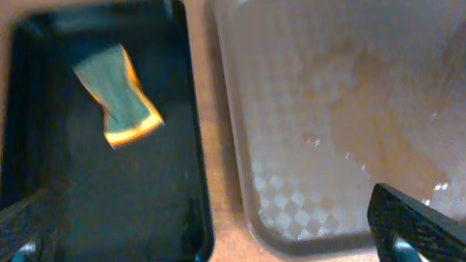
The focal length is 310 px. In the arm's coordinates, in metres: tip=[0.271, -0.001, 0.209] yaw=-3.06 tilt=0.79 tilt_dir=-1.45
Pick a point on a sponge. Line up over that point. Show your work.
Sponge: at (105, 72)
Going straight down, the gripper lands at: (223, 203)
Offset right in the image ≈ -0.121 m
Offset up in the image ≈ 0.125 m
Image right, in the arm's axes = (cos(yaw), sin(yaw)) = (cos(-3.06), sin(-3.06)) = (-0.997, -0.082)
Image up, in the arm's axes = (-sin(yaw), cos(yaw)) = (0.082, -0.997)
Move = offset right · image right + offset up · image up = -0.121 · (-0.997, -0.082) + 0.125 · (0.082, -0.997) = (0.131, -0.115) m
Target = tip + move = (0.271, -0.001) + (0.131, -0.115) = (0.402, -0.116) m
Distance to move = √(0.131² + (-0.115)²) = 0.174 m
Lined up before moving (within 0.02 m)? 0.174 ≥ 0.02, so no
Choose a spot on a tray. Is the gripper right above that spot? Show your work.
Tray: at (135, 207)
Going straight down, the gripper lands at: (223, 203)
Offset right in the image ≈ -0.086 m
Offset up in the image ≈ -0.005 m
Image right, in the arm's axes = (cos(yaw), sin(yaw)) = (cos(-3.06), sin(-3.06)) = (-0.997, -0.082)
Image up, in the arm's axes = (-sin(yaw), cos(yaw)) = (0.082, -0.997)
Move = offset right · image right + offset up · image up = -0.086 · (-0.997, -0.082) + (-0.005) · (0.082, -0.997) = (0.085, 0.012) m
Target = tip + move = (0.271, -0.001) + (0.085, 0.012) = (0.356, 0.011) m
Distance to move = √(0.085² + 0.012²) = 0.086 m
Lined up (within 0.02 m)? 0.086 ≥ 0.02, so no
